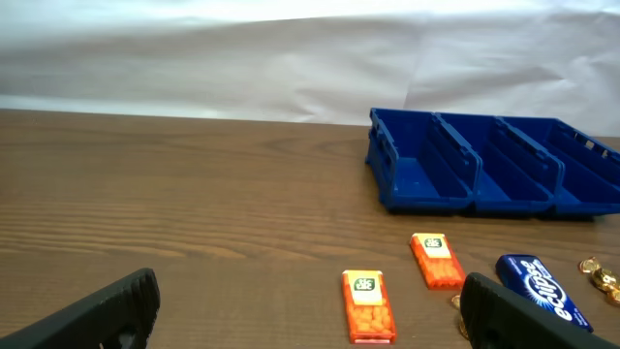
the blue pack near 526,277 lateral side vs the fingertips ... right
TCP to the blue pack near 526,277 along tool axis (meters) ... 0.157
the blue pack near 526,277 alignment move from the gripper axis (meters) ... 0.196 right, 0.138 down
